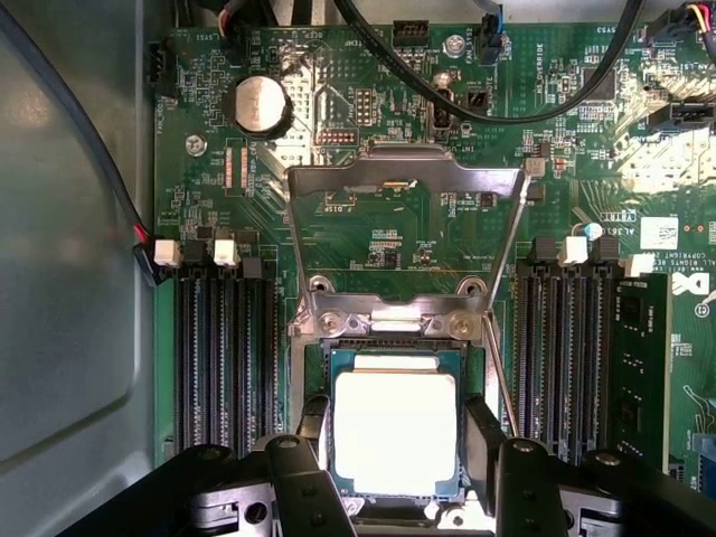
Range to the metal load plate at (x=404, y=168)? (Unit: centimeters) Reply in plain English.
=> From the viewpoint of this photo, the metal load plate at (x=404, y=168) is 10.7 centimeters away.
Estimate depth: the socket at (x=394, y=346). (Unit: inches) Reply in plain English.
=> From the viewpoint of this photo, the socket at (x=394, y=346) is 6.2 inches away.
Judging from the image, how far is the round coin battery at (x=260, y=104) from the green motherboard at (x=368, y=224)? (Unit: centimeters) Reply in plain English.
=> Between the round coin battery at (x=260, y=104) and the green motherboard at (x=368, y=224), the distance is 5.9 centimeters.
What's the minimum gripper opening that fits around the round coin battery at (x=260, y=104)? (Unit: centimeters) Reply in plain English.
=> The span of the round coin battery at (x=260, y=104) from edge to edge is 2.3 centimeters.
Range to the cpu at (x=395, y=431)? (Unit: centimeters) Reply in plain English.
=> The range from the camera to the cpu at (x=395, y=431) is 15.6 centimeters.
